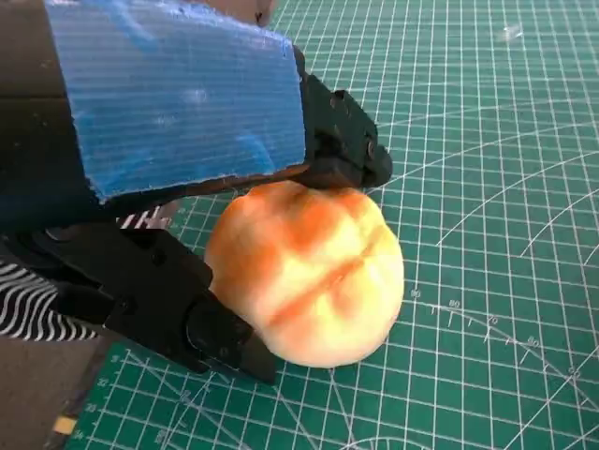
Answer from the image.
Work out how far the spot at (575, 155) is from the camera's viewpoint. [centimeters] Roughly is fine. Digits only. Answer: 18
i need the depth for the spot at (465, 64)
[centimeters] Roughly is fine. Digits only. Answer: 23
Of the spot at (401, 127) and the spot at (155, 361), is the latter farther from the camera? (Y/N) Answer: N
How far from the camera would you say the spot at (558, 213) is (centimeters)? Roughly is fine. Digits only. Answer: 17
